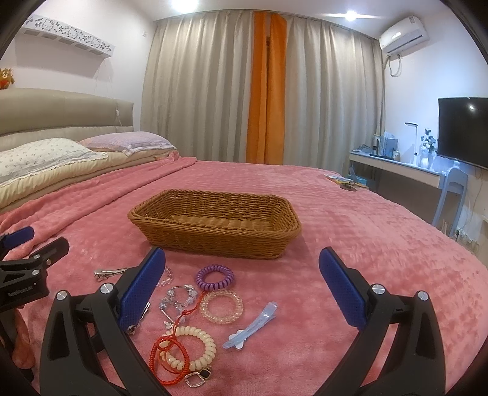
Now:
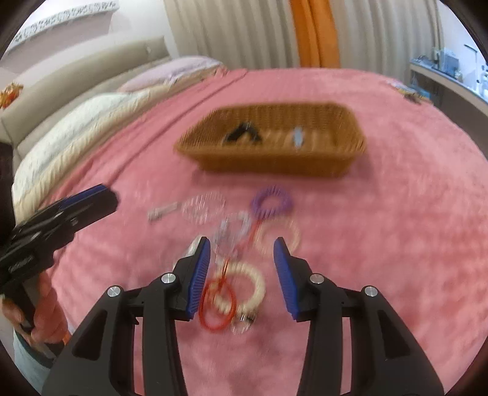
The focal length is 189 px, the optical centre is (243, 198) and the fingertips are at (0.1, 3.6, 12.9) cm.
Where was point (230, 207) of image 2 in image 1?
[176, 279]
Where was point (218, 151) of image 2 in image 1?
[168, 225]
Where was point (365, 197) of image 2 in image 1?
[302, 272]
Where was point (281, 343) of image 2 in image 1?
[243, 393]
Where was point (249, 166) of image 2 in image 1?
[195, 244]
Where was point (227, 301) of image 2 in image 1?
[179, 358]
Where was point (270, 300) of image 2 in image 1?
[222, 358]
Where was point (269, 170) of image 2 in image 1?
[213, 249]
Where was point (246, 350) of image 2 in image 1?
out of view
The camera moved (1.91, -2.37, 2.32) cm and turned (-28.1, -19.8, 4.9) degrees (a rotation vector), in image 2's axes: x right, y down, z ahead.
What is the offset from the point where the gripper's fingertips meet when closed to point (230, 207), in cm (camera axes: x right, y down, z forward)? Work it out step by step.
Same point in image 1: (176, 279)
Lens distortion: too large to triangulate
Depth by eye ≈ 24.9 cm
Right of the camera = (x - centre x) × depth / focal length = (230 - 243) × 24.9 / 189 = -1.7 cm
Down from the camera = (y - centre y) × depth / focal length = (207 - 198) × 24.9 / 189 = 1.2 cm
From the fingertips = (right, down, depth) - fingertips = (-1.7, 1.2, 24.9) - (0.1, 3.6, 12.9) = (-1.8, -2.4, 12.0) cm
Would closing now pinch that exact spot? no
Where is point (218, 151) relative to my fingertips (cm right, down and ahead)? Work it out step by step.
Same point in image 1: (168, 225)
Lens distortion: too large to triangulate
Depth by eye ≈ 24.5 cm
Right of the camera = (x - centre x) × depth / focal length = (218 - 243) × 24.5 / 189 = -3.2 cm
Down from the camera = (y - centre y) × depth / focal length = (151 - 198) × 24.5 / 189 = -6.1 cm
From the fingertips = (right, down, depth) - fingertips = (-3.2, -6.1, 24.5) - (0.1, 3.6, 12.9) = (-3.3, -9.7, 11.6) cm
Would closing now pinch that exact spot? no
